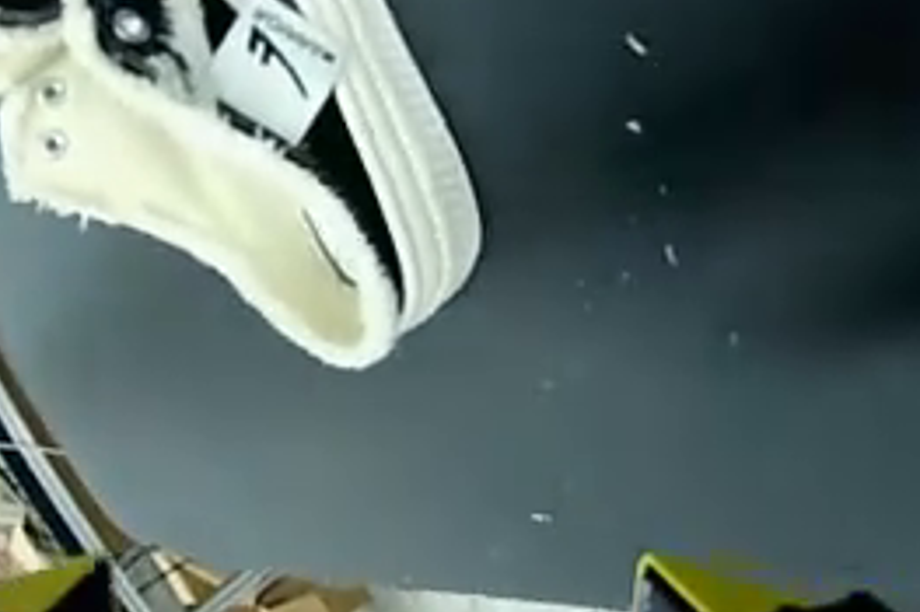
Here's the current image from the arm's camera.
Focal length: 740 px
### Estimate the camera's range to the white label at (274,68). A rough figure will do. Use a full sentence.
The distance between the lens and the white label at (274,68) is 8 inches.

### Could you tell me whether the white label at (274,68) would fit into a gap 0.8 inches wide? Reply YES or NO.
NO

